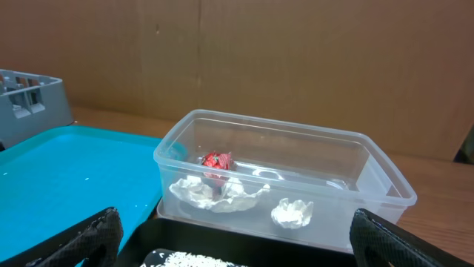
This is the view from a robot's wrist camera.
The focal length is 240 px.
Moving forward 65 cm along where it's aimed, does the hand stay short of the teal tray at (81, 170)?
No.
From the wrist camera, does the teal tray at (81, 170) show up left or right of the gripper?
left
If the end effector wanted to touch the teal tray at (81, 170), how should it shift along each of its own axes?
Left 26.5 cm, down 15.8 cm and forward 27.3 cm.
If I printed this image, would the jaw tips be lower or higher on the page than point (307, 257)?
Higher.
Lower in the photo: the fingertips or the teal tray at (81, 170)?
The fingertips.
